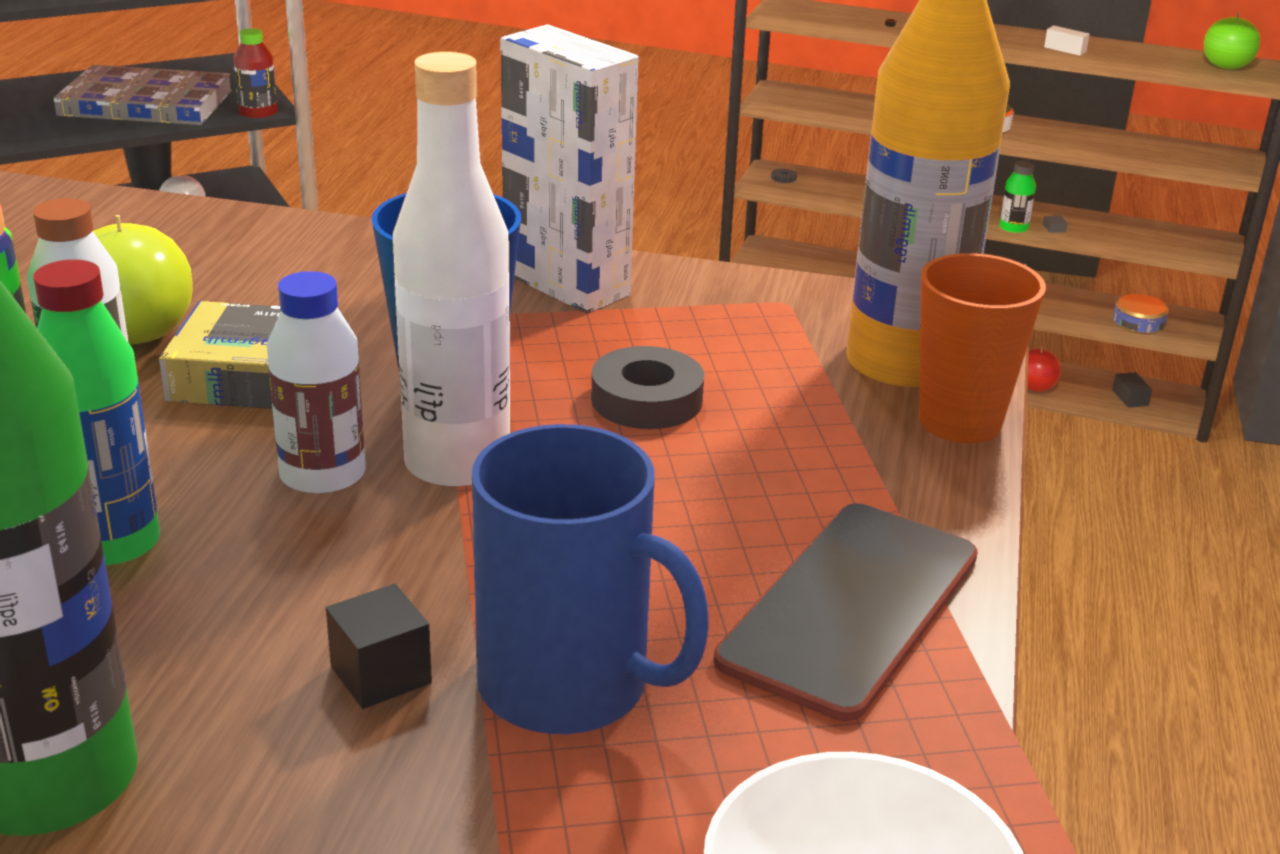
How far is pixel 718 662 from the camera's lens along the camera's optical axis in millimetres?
759

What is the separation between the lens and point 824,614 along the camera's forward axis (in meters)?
0.789

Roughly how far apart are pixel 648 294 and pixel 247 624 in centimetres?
41.7

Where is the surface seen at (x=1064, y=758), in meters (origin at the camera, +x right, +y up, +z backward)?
(0.528, -0.412, -2.003)

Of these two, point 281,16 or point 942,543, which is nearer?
point 942,543

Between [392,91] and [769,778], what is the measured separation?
3505 millimetres

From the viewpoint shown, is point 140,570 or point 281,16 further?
point 281,16

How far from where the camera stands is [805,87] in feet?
9.073

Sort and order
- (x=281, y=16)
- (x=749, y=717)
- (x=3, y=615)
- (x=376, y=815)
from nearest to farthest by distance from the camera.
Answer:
(x=3, y=615)
(x=376, y=815)
(x=749, y=717)
(x=281, y=16)

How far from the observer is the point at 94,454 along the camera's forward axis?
78.4cm

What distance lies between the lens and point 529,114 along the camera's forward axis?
1.038 metres

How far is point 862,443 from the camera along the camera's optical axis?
942 mm

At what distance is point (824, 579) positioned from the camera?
81.3cm

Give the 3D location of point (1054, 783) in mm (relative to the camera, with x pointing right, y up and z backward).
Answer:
(506, -435, -1965)

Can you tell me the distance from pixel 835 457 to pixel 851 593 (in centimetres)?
14.0

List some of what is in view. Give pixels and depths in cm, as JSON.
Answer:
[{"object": "cup", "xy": [973, 342], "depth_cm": 90.4}, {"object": "mug", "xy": [571, 579], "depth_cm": 67.7}]

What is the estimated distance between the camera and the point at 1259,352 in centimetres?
264.5

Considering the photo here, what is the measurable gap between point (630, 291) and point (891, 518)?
12.05 inches
